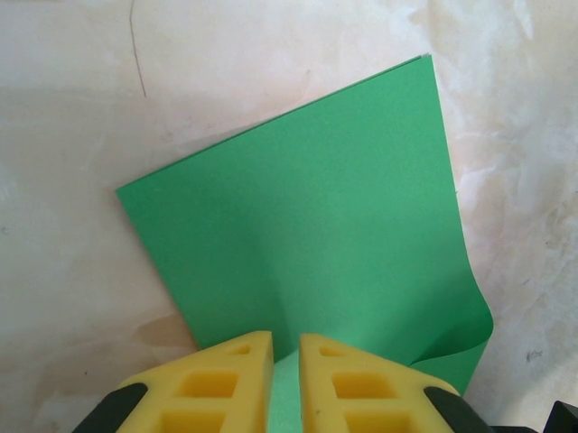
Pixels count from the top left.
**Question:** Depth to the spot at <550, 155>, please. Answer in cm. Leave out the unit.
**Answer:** 15.1

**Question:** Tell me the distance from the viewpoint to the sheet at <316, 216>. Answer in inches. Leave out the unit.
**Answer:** 3.7

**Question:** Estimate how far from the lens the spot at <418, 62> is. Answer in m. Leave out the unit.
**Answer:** 0.105

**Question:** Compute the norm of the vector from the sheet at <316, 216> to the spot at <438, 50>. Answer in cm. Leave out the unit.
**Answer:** 6.6

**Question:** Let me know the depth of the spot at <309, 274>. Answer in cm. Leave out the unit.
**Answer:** 9.7

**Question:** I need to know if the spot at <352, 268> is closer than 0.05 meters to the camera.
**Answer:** No.

